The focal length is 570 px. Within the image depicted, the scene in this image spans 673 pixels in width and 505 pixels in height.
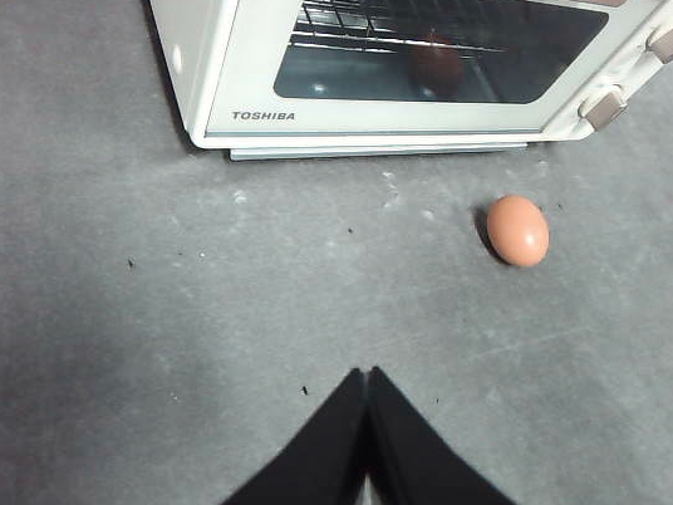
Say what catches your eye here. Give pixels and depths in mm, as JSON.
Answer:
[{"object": "toaster oven", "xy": [446, 49], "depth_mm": 364}]

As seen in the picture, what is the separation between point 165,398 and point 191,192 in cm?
13.6

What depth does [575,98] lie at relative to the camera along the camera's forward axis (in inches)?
18.12

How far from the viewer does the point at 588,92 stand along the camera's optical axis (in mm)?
457

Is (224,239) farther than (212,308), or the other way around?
(224,239)

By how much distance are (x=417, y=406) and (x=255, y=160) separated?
0.203 m

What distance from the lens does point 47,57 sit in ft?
1.287

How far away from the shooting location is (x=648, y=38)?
1.345 feet

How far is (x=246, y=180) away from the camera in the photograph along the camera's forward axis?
40.0cm

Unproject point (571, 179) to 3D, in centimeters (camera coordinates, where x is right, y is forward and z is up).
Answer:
(22.6, 53.8, 7.1)

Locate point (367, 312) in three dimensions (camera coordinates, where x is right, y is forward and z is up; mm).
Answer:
(21, 380, -40)

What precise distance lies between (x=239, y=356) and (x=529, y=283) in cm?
24.1

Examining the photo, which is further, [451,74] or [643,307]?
[643,307]

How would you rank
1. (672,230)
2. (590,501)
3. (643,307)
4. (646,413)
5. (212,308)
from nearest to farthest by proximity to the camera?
(212,308)
(590,501)
(646,413)
(643,307)
(672,230)

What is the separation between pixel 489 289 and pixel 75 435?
287 millimetres

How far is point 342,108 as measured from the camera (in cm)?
38.0

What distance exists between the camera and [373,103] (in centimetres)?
38.6

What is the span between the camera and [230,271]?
359 millimetres
